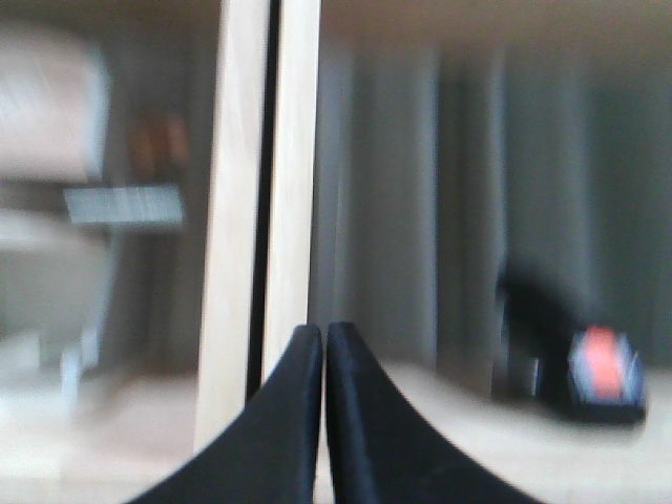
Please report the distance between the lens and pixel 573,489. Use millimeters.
Roughly 285 millimeters.
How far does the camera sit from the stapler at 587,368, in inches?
I'd say 11.1 inches.
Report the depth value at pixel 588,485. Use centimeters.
About 28.4 centimeters.
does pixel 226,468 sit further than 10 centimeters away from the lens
Nope.
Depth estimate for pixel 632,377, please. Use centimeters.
I'd estimate 28.2 centimeters.
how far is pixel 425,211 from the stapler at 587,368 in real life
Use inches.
That's roughly 14.0 inches.
